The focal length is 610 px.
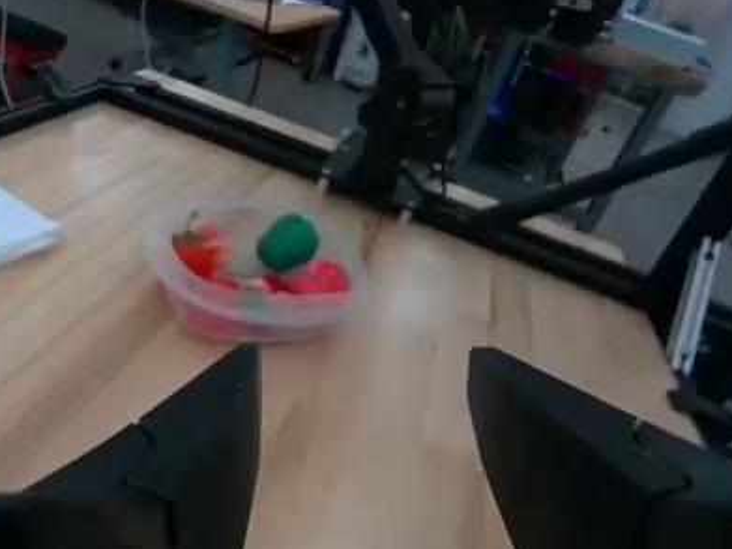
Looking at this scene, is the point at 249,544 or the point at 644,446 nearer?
the point at 644,446

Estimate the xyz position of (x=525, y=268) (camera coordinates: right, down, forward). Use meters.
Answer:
(0.187, -0.007, 0.740)

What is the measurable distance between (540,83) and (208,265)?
3.239 m

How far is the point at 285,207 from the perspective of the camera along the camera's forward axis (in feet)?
2.177

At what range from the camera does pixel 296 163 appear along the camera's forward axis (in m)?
0.748

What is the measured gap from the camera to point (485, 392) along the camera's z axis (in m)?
0.101

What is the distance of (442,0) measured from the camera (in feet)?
1.677

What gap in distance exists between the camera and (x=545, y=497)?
8.2 centimetres

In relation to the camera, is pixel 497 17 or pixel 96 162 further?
pixel 96 162

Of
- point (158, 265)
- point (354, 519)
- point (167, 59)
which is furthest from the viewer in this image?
point (167, 59)

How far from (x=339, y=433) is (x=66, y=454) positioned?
171mm

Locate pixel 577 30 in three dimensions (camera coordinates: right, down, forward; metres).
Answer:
(0.169, -0.196, 0.503)

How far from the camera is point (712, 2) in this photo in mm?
4373

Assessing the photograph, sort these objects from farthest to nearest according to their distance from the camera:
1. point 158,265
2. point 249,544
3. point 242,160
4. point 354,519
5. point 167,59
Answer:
point 167,59, point 242,160, point 158,265, point 354,519, point 249,544

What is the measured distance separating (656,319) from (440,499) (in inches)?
17.88

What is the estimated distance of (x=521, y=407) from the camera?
88 millimetres

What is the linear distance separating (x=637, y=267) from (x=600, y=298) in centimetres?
15.5

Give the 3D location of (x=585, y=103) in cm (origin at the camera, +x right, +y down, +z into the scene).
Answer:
(116.2, -91.2, 334.9)

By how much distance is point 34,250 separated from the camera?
1.470 feet

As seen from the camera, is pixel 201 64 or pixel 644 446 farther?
pixel 201 64

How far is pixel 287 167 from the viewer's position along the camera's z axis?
748mm

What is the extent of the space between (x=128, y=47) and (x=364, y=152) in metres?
3.101

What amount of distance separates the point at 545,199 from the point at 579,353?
19.0 centimetres
